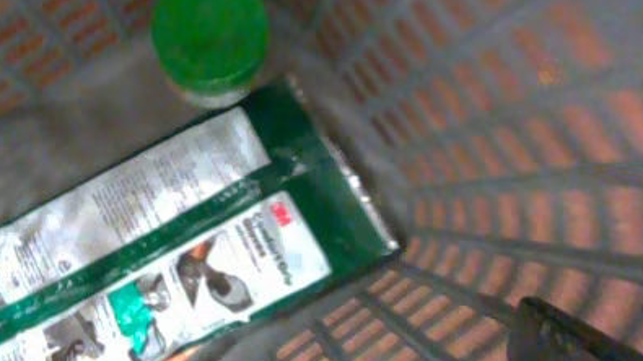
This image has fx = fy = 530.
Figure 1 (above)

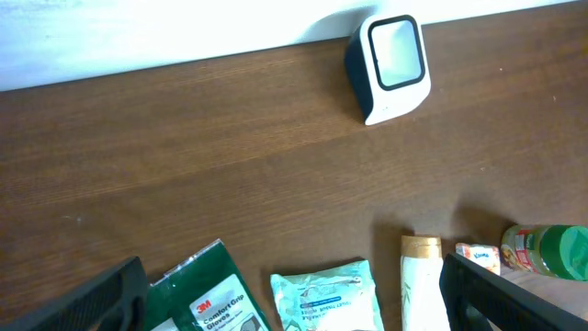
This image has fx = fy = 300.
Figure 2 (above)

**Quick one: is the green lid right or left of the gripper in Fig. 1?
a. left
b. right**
a.

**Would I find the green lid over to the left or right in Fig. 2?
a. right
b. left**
a.

